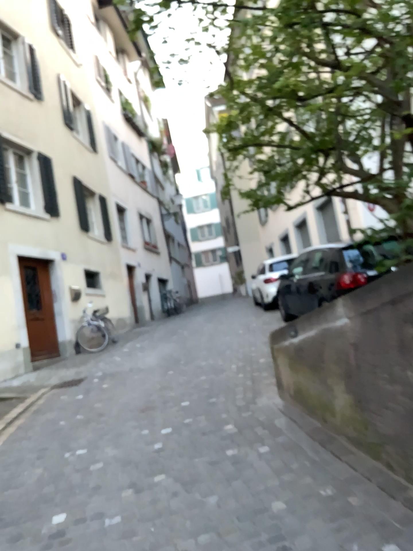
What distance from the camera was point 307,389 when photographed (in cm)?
381

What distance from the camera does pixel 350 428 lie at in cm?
317

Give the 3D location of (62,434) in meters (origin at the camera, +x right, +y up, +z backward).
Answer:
(-1.42, -1.64, -4.61)

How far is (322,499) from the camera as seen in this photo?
263 centimetres

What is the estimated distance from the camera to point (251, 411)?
420cm

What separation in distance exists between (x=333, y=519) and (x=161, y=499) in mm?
1108

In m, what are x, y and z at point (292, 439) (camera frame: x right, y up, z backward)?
(0.65, -1.27, -3.50)

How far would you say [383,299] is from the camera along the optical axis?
9.23ft

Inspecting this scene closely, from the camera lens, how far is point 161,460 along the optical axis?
11.6ft

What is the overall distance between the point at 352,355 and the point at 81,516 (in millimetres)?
2037

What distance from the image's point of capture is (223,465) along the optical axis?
3.28 meters

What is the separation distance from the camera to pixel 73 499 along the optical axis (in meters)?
3.21

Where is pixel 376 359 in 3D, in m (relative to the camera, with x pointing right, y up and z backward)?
(1.04, -0.55, -2.83)

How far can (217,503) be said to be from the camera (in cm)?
280
